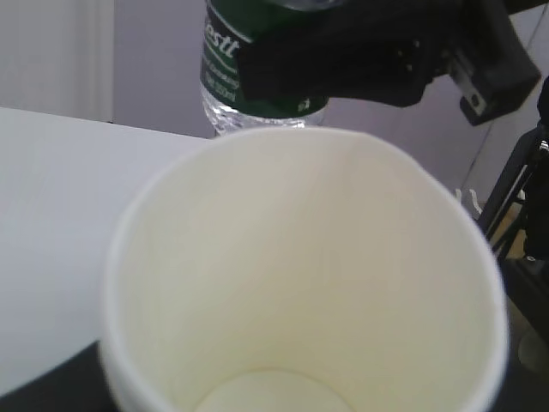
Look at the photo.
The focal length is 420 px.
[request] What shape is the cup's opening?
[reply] The cup's opening is round.
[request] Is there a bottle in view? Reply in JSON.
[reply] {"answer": "yes"}
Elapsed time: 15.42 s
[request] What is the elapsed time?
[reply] 15.42 s
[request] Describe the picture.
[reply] A pale cup fills the foreground, with a black gripper near a clear bottle with a green label behind it and a white surface to the left.
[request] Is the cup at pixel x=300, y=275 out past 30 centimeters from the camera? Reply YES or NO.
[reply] NO
